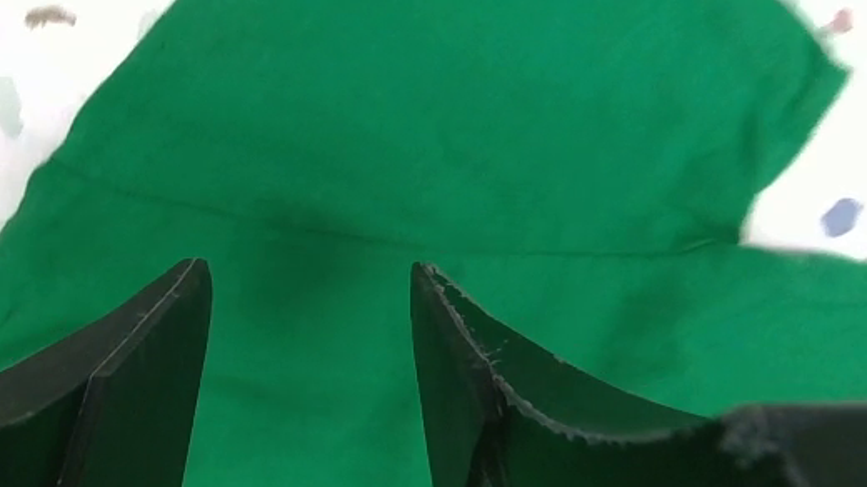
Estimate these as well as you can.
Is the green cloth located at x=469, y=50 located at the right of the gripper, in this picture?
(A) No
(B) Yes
B

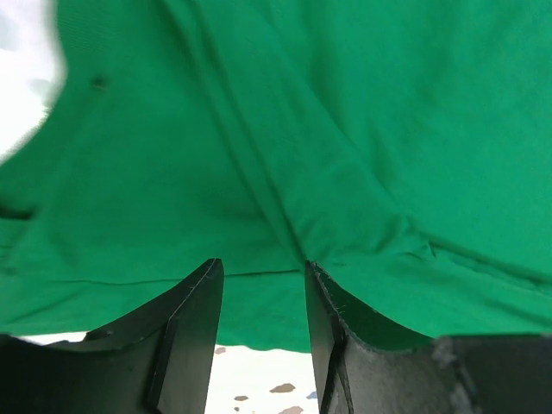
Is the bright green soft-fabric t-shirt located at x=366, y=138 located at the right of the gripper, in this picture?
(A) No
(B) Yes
B

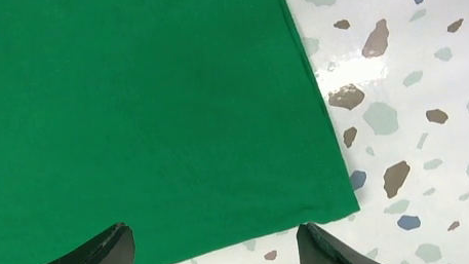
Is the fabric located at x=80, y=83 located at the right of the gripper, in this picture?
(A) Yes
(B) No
B

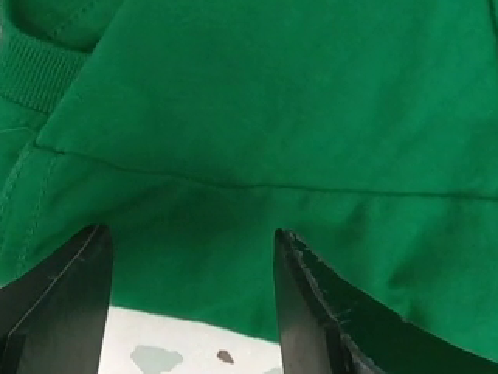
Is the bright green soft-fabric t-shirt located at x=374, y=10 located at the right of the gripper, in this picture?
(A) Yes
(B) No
A

